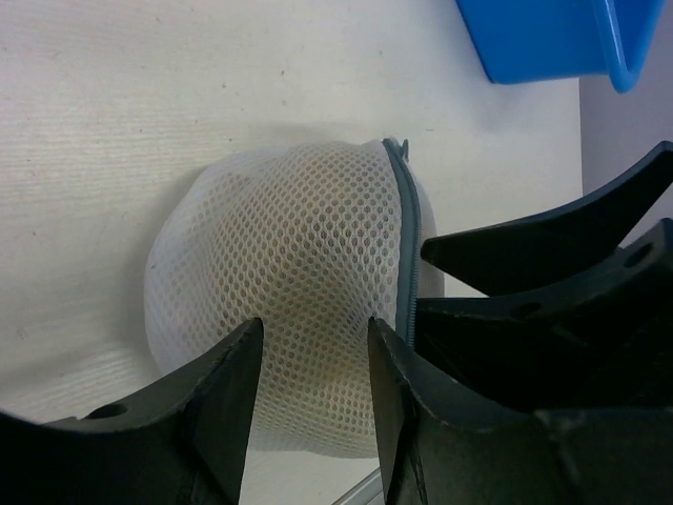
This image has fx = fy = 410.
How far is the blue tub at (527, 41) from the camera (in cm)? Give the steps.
Real size ≈ 15.9 cm
Opposite edges: (475, 46), (648, 46)
Apparent size = 648 − 475 = 173 px
Distance = focal length × real size / apparent size = 410 × 15.9 / 173 = 37.7 cm
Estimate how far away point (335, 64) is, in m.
0.289
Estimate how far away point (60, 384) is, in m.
0.185
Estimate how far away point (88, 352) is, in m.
0.193
